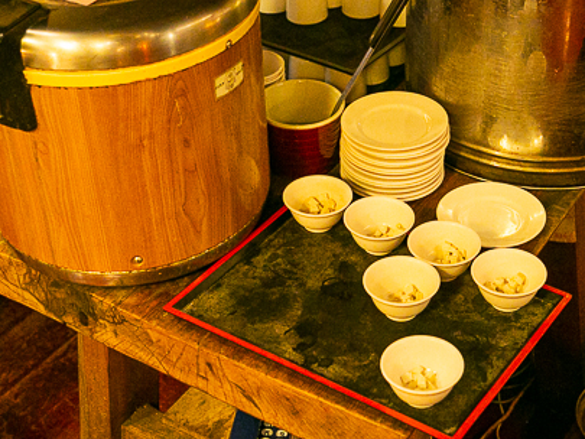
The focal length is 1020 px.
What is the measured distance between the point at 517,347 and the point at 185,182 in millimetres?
604

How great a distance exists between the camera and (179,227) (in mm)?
1734

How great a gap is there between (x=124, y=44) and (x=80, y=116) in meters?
0.13

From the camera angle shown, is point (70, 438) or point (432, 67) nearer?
point (432, 67)

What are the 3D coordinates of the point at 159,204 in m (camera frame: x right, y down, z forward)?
(-0.21, -0.03, 1.67)

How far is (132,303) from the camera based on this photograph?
5.87 ft

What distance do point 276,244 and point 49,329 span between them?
1.57 meters

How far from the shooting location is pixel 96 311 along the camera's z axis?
183 cm

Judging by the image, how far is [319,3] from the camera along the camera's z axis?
243 centimetres

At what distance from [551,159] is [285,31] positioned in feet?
2.47

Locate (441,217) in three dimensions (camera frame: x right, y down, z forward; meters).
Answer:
(0.29, 0.00, 1.97)

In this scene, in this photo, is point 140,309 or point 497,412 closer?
point 140,309

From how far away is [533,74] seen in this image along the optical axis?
1.90 m

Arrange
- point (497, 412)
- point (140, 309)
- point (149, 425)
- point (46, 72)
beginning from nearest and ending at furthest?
point (46, 72) < point (140, 309) < point (149, 425) < point (497, 412)

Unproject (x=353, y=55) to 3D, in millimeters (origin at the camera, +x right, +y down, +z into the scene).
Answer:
(138, -371, 2285)

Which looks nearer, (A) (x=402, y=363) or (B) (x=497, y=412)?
(A) (x=402, y=363)

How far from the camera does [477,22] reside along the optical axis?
1.89 metres

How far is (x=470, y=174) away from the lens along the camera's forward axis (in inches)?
81.7

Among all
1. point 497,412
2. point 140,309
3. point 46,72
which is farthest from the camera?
point 497,412

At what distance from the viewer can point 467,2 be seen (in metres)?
1.88

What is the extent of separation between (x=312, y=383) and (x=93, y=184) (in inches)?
18.2

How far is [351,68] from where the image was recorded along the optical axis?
88.2 inches

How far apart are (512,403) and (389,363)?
127cm
